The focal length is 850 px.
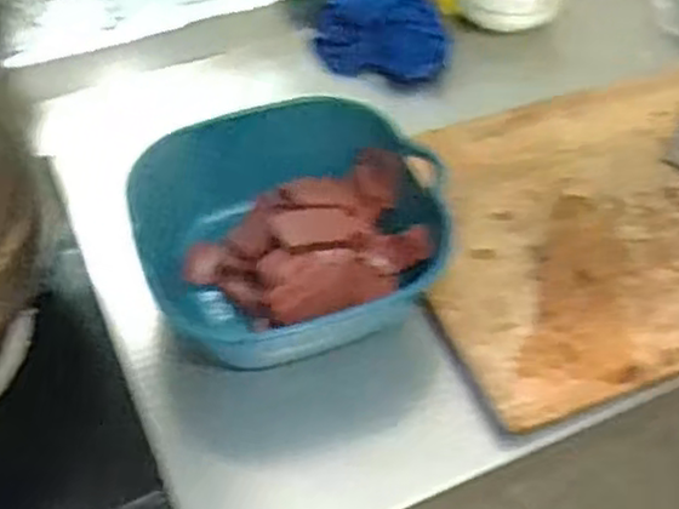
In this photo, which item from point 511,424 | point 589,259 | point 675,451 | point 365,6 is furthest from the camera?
point 675,451

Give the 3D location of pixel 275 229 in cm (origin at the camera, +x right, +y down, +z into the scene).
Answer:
(-5.2, -2.0, 70.0)

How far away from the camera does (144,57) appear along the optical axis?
1.006 m

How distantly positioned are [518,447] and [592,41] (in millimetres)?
570

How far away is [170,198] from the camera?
72.6 centimetres

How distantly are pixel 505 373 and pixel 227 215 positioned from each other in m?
0.282

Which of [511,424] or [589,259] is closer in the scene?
[511,424]

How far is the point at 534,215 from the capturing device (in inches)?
31.63

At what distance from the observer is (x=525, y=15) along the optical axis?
1000 millimetres

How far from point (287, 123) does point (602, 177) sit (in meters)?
0.307

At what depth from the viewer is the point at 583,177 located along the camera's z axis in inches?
32.26

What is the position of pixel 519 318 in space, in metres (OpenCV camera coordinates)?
(0.150, 0.053, 0.708)

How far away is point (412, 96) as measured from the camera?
3.230 ft

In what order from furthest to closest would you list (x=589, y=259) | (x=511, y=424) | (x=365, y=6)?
(x=365, y=6) > (x=589, y=259) > (x=511, y=424)

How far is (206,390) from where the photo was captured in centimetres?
83.0

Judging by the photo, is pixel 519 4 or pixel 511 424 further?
pixel 519 4

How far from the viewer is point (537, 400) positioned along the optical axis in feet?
2.180

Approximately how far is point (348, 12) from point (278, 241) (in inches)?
14.02

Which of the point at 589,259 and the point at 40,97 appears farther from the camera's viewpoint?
the point at 40,97

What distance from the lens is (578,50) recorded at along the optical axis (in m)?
1.031

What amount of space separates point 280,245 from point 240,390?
0.653 feet

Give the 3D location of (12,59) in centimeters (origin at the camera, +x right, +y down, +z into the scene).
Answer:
(-35.9, -21.4, 93.6)

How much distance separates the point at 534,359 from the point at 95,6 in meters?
0.620
